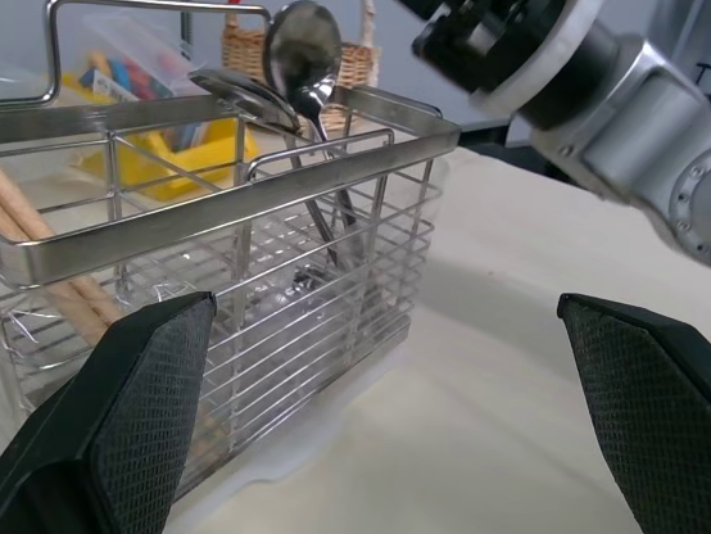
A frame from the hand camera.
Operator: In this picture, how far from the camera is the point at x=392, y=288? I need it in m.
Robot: Roughly 0.298 m from the viewpoint.
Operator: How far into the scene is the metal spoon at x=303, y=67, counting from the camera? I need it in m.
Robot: It's roughly 0.225 m from the lens.
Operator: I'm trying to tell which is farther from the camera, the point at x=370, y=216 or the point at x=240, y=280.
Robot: That would be the point at x=370, y=216.
